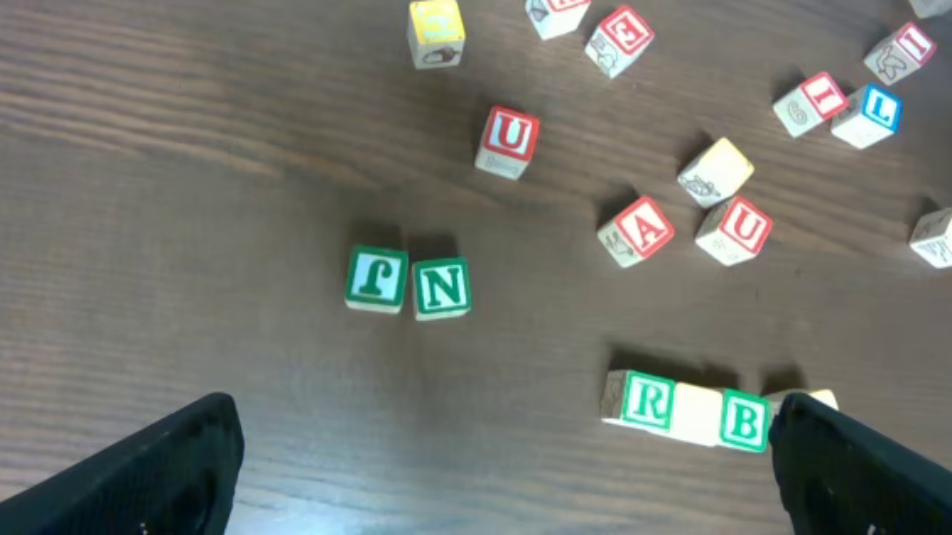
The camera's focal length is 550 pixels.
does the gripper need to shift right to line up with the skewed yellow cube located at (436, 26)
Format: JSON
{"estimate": false}

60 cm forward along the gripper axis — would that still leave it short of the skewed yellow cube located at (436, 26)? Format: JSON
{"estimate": false}

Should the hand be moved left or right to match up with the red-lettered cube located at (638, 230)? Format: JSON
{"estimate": "right"}

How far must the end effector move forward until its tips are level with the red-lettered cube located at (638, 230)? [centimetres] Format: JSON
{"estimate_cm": 22.7}

